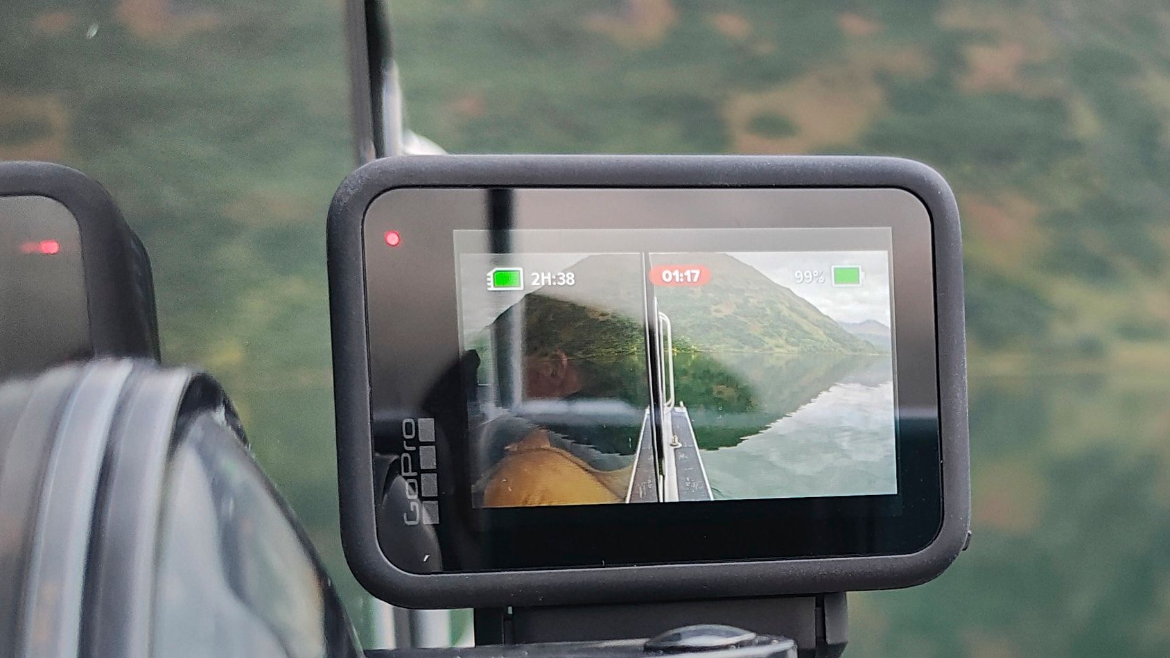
Prompt: How long is the gopro camera @ 647,375, as best you can tell?
Response: 0.071 meters

Prompt: Quick question, how long is the black plastic housing @ 658,573?
Response: 0.071 meters

Prompt: From where this photo was taken, how far away is the black plastic housing @ 658,573?
Response: 0.287 meters

